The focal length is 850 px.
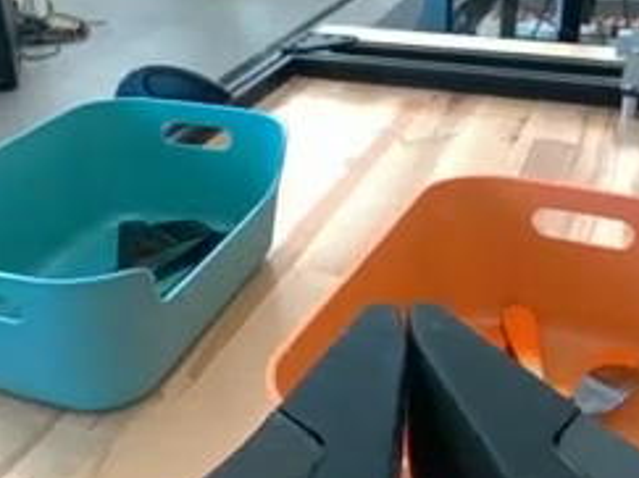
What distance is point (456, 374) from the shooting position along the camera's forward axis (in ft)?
0.27

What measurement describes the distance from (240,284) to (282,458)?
0.41 m

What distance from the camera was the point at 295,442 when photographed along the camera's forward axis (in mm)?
69

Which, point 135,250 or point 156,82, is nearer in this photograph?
point 135,250

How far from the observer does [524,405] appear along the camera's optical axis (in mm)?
76

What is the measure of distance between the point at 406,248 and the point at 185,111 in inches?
7.51

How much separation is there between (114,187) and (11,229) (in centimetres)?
8.0

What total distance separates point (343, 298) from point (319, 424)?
0.26 m

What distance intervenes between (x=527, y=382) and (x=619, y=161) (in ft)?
1.92

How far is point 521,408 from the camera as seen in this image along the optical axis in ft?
0.25

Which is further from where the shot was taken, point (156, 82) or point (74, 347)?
point (156, 82)

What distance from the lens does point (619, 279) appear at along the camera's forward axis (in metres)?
0.41

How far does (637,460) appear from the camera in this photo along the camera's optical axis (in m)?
0.07

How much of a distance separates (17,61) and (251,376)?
352.0cm

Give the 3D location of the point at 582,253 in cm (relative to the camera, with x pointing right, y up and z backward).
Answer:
(12.6, -0.7, -40.8)

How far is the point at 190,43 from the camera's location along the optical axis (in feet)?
12.39

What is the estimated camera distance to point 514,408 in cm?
7.5

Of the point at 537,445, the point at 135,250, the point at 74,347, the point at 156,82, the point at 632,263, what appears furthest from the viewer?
the point at 156,82

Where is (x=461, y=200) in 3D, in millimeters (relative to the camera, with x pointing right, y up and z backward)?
(70, 19, -418)

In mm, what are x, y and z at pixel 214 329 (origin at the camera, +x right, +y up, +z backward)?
(-55, -47, -452)

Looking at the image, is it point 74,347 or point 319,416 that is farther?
point 74,347

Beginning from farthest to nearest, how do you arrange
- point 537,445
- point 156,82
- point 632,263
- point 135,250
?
point 156,82
point 135,250
point 632,263
point 537,445

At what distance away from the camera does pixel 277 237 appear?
539 millimetres
